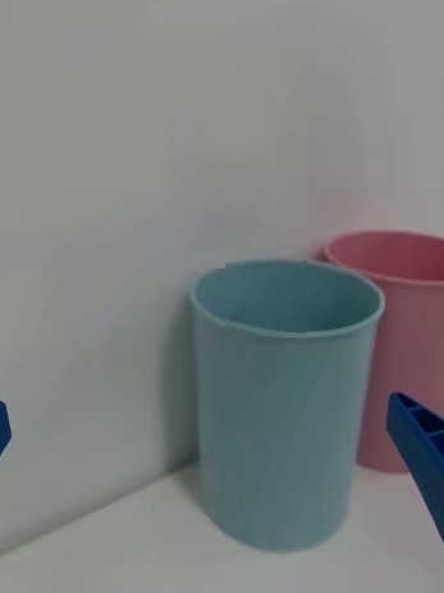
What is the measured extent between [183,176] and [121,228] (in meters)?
0.073

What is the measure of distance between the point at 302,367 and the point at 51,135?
255 millimetres

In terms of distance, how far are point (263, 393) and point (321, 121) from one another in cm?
28.7

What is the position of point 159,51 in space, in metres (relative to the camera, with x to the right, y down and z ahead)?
(-0.050, -0.197, 0.389)

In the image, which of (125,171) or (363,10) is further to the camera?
(363,10)

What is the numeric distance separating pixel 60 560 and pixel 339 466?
10.18 inches

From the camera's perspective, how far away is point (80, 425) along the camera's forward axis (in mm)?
459

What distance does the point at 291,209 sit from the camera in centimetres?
52.1

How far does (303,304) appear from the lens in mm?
510

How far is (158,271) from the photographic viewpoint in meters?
0.452

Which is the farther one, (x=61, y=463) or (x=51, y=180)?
(x=61, y=463)

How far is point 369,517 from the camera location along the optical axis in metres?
0.496

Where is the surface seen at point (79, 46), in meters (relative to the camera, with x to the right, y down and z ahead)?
(-0.105, -0.185, 0.355)

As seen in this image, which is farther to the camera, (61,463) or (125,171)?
(61,463)

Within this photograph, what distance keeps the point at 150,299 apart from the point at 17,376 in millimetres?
131

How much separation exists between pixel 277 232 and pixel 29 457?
318 millimetres

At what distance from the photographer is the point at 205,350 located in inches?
16.05

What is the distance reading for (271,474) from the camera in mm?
423

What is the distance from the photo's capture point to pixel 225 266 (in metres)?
0.489

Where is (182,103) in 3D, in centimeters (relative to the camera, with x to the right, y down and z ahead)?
(-3.3, -16.3, 41.4)

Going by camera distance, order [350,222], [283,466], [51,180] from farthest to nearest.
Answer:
[350,222], [283,466], [51,180]

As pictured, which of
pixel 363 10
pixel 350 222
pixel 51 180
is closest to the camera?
pixel 51 180

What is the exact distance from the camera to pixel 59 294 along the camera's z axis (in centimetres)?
40.6
